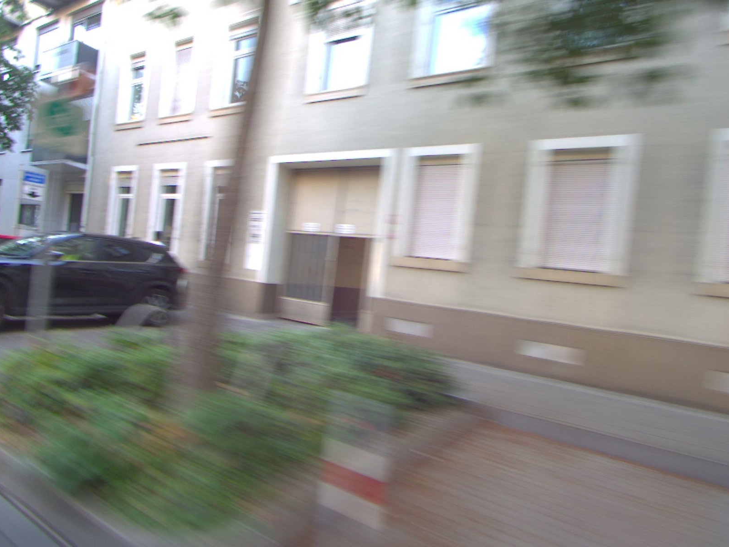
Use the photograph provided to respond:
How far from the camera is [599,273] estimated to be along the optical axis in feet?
23.4

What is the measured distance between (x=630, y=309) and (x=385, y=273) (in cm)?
432

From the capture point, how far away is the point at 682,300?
21.0ft

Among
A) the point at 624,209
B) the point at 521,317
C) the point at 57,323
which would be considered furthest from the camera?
the point at 57,323

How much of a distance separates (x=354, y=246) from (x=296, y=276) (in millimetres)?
3242

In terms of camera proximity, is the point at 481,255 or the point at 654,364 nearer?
the point at 654,364

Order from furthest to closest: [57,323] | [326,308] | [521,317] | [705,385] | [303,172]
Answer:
[303,172], [326,308], [57,323], [521,317], [705,385]

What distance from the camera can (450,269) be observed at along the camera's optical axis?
8276 mm

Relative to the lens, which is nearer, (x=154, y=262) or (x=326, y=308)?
(x=154, y=262)

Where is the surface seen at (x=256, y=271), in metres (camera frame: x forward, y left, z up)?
(10.99, 2.63, 0.03)

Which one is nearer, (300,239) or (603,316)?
(603,316)

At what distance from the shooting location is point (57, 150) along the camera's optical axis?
3.56 meters

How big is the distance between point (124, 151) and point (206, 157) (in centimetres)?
416

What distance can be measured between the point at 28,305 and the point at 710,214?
33.6 feet

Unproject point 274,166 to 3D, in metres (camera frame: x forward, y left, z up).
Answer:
(10.83, 2.13, 2.45)

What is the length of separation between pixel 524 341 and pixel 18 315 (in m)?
8.01

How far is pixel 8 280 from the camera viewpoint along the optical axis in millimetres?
6852

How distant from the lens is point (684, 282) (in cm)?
639

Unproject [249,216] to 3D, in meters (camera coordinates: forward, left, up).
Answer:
(3.21, 0.81, 0.38)

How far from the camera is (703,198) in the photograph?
20.9 ft

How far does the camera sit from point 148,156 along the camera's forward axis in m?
13.9

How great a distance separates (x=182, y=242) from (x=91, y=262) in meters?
4.92

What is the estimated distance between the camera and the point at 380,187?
33.0 ft
